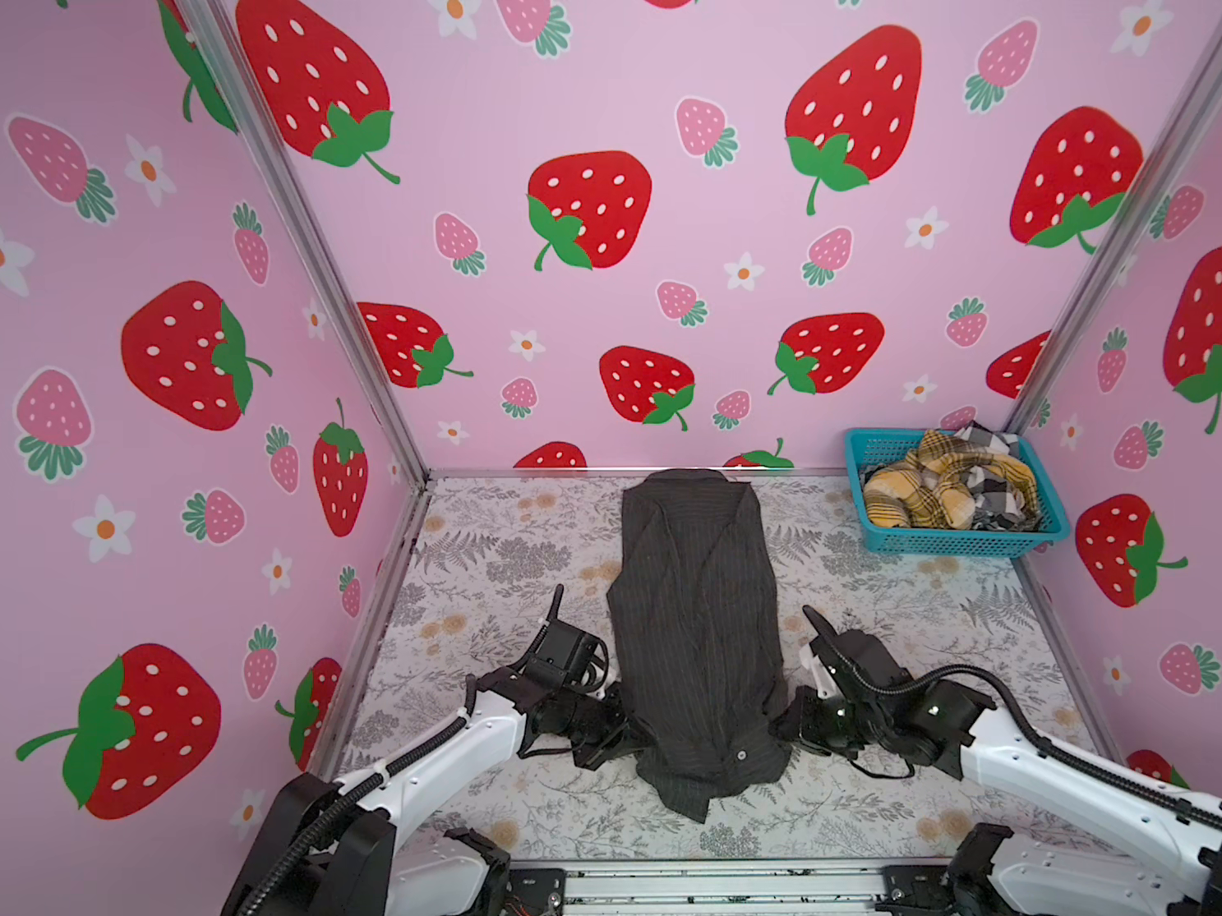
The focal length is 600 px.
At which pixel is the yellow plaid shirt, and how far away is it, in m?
(974, 475), 1.073 m
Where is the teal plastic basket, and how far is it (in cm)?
(1051, 527), 104.2 cm
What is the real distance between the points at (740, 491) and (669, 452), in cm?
17.3
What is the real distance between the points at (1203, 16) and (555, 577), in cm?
115.1
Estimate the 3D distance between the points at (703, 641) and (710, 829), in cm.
27.7
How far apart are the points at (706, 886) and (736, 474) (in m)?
0.740
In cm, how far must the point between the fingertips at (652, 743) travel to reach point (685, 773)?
7.6
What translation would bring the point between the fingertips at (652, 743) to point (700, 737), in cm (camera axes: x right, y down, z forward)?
6.9, 1.1, 5.5
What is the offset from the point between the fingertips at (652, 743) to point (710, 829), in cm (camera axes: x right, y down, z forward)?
7.9, 11.6, -0.4
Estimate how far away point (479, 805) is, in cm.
83.2
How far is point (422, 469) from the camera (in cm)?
124.3
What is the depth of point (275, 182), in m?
0.805
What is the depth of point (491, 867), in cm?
65.2
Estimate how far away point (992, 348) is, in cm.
106.0
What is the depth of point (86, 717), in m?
0.557
